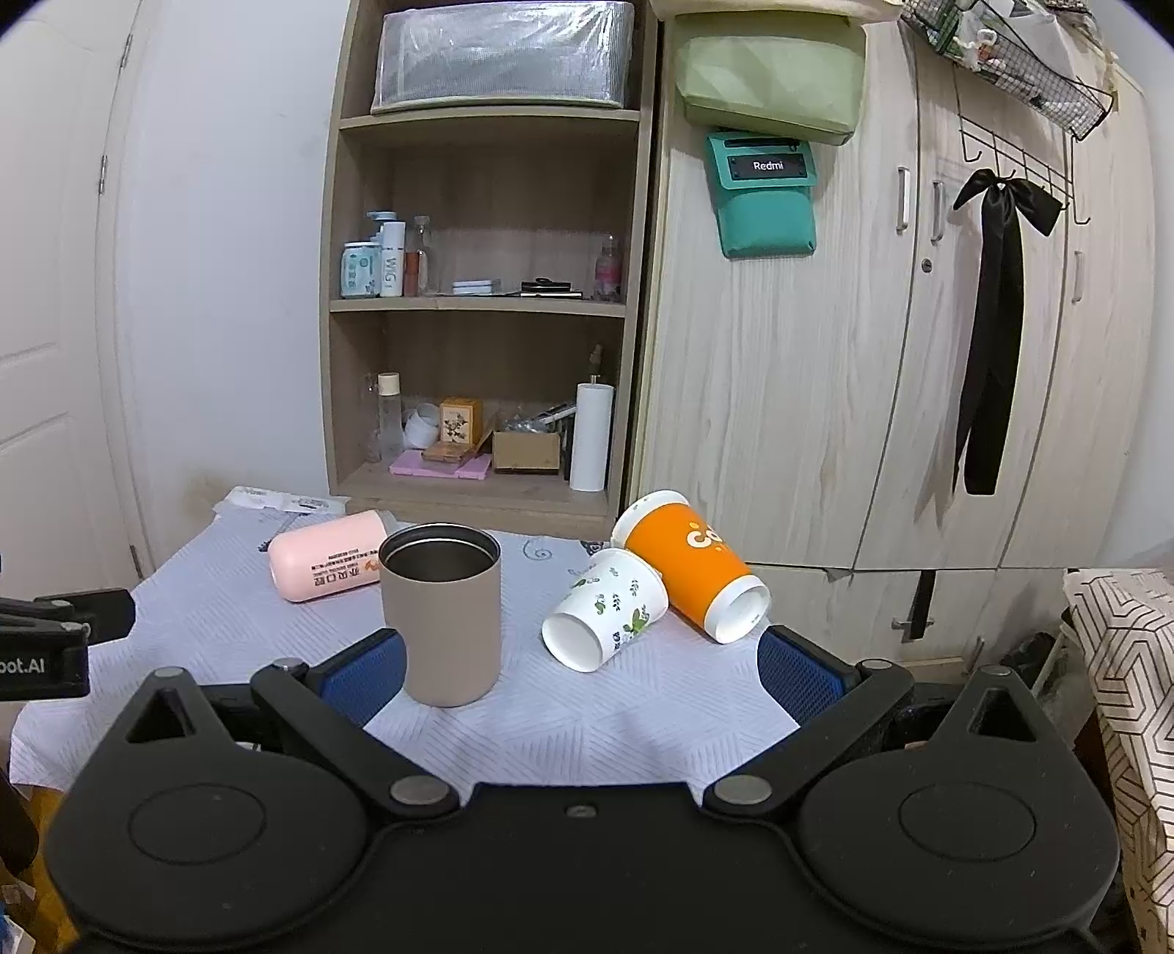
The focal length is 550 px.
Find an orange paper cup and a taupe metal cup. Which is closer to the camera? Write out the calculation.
Orange paper cup: at (715, 591), depth ≈ 41.2 cm
Taupe metal cup: at (454, 664), depth ≈ 32.0 cm
Depths: 32.0 < 41.2
Closer to the camera: taupe metal cup
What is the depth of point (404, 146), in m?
0.782
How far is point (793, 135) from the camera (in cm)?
52.8
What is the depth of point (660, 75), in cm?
60.7
